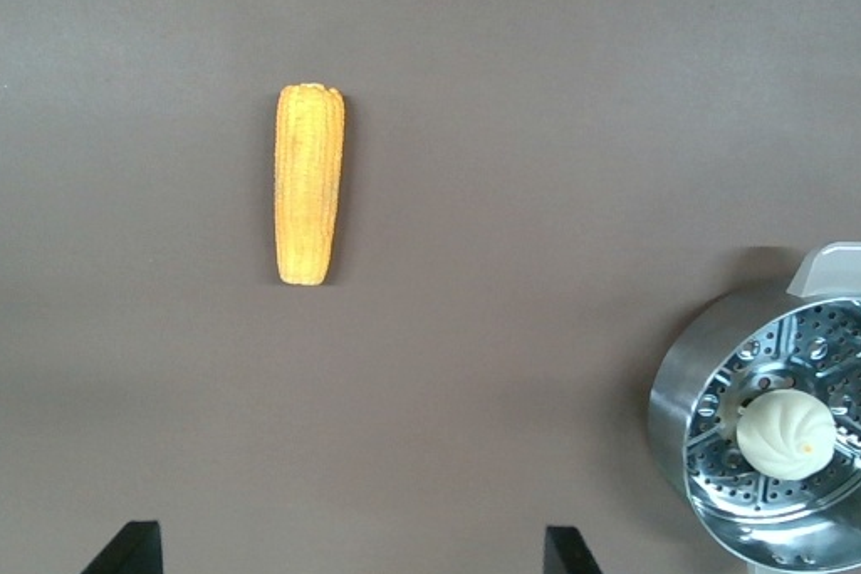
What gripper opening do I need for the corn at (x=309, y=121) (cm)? Approx. 4.7 cm
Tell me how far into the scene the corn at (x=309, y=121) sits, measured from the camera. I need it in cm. Approx. 48.1 cm
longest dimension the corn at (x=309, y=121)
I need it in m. Approx. 0.153 m
